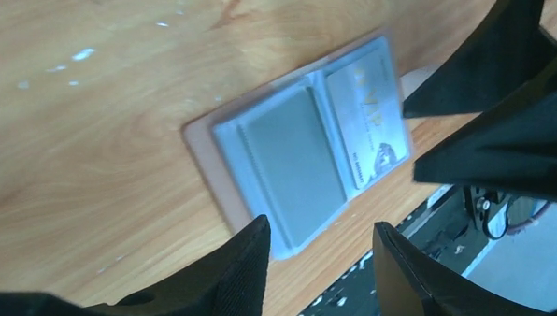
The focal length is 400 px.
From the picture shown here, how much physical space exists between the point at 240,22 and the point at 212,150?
0.071 metres

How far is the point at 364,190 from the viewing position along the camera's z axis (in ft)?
0.950

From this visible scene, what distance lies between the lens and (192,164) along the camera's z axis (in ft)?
0.743

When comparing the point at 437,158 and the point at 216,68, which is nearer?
the point at 437,158

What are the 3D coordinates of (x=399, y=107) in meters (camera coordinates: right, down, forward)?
(0.089, -0.037, 0.289)

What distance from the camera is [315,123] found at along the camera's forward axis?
24.8 centimetres

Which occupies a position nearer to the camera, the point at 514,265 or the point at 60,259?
the point at 60,259

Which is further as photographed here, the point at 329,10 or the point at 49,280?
the point at 329,10

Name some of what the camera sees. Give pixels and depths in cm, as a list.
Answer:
- card holder (299, 156): 24.4 cm
- credit card (371, 110): 27.5 cm

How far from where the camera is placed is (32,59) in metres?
0.181

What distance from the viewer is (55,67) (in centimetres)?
18.5

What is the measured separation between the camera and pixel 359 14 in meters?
0.268

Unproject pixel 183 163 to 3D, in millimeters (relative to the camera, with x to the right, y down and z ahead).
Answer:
(-50, 3, 224)

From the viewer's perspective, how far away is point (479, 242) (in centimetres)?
41.2

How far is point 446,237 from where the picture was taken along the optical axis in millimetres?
377

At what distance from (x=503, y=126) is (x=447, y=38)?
16.8 centimetres

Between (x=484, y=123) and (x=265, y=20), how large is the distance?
13.1 centimetres

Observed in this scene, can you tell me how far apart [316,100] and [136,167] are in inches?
4.33
